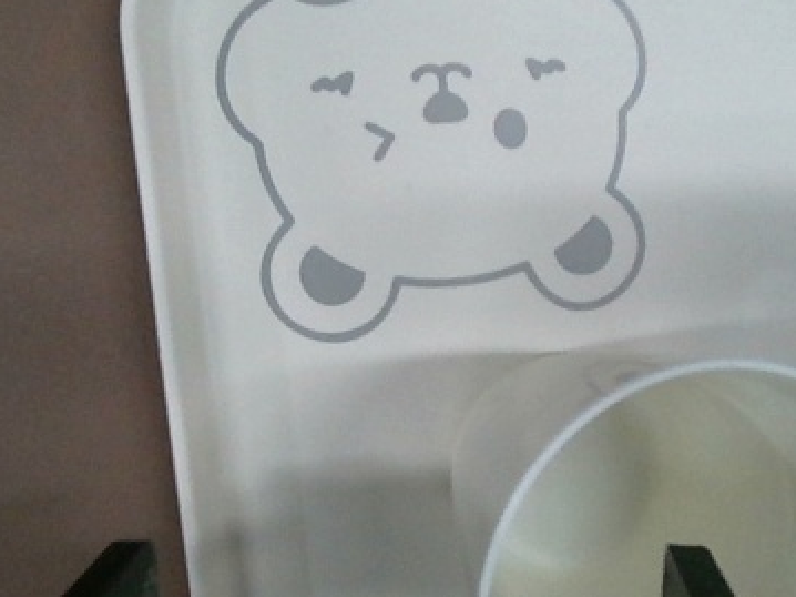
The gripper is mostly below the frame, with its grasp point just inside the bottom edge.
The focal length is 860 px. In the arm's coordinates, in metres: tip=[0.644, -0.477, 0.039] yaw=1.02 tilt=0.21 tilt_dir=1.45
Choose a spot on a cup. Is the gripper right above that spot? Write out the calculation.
Cup: pixel (593, 462)
Spot straight below the gripper: (388, 527)
Error right in the image ≈ 0.051 m
Error up in the image ≈ 0.013 m
Image right, in the arm's axes = (cos(yaw), sin(yaw)) = (cos(1.02), sin(1.02)) = (0.523, 0.852)
Image up, in the arm's axes = (-sin(yaw), cos(yaw)) = (-0.852, 0.523)
Move = error right × image right + error up × image up = 0.051 × (0.523, 0.852) + 0.013 × (-0.852, 0.523) = (0.016, 0.050) m
Goal = tip + move = (0.644, -0.477) + (0.016, 0.050) = (0.660, -0.427) m
Distance to move = √(0.016² + 0.050²) = 0.052 m
Lined up (within 0.02 m)? 0.052 ≥ 0.02, so no
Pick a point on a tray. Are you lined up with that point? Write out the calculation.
Tray: pixel (468, 123)
Spot straight below the gripper: (388, 527)
Error right in the image ≈ 0.021 m
Error up in the image ≈ 0.096 m
Image right, in the arm's axes = (cos(yaw), sin(yaw)) = (cos(1.02), sin(1.02)) = (0.523, 0.852)
Image up, in the arm's axes = (-sin(yaw), cos(yaw)) = (-0.852, 0.523)
Move = error right × image right + error up × image up = 0.021 × (0.523, 0.852) + 0.096 × (-0.852, 0.523) = (-0.071, 0.068) m
Goal = tip + move = (0.644, -0.477) + (-0.071, 0.068) = (0.573, -0.409) m
Distance to move = √((-0.071)² + 0.068²) = 0.098 m
Lined up (within 0.02 m)? 0.098 ≥ 0.02, so no
